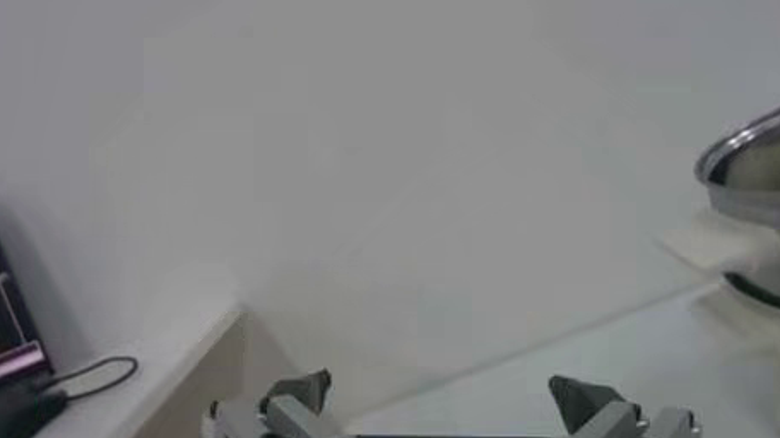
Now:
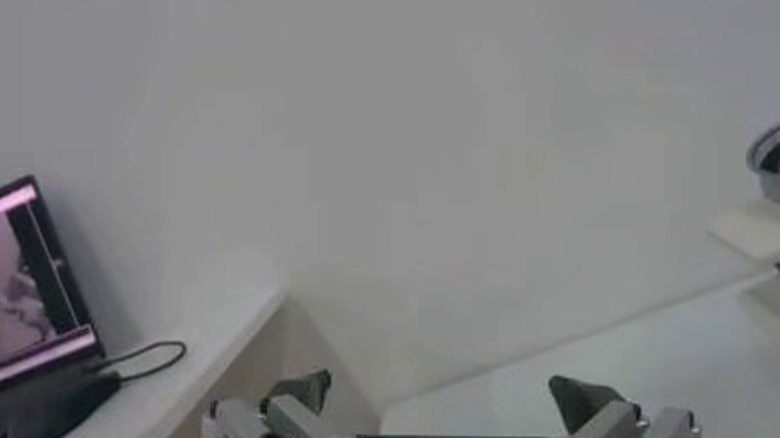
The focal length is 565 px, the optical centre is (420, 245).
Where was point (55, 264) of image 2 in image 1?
[0, 278]
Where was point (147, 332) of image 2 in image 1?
[97, 348]
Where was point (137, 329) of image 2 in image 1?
[86, 345]
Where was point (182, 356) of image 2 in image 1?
[133, 373]
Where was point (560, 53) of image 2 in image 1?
[518, 65]
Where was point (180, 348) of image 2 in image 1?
[131, 364]
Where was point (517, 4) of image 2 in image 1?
[475, 16]
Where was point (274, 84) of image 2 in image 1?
[231, 93]
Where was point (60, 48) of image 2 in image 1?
[6, 54]
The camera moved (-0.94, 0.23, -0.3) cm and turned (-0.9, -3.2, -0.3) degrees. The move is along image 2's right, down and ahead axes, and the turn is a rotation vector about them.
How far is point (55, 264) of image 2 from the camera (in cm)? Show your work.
In image 1: (0, 278)
Lens distortion: small
With the camera's turn undone = (0, 278) rotated by (0.9, 3.2, 0.3) degrees = (47, 266)
Disparity in x = 47 - 55 = -8 px, too small to triangulate
Depth by eye ≈ 70.5 cm
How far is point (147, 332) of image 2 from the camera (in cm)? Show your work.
In image 1: (97, 348)
Lens distortion: small
With the camera's turn undone = (97, 348) rotated by (0.9, 3.2, 0.3) degrees = (138, 334)
Disparity in x = 138 - 147 = -9 px, too small to triangulate
Depth by eye ≈ 76.0 cm
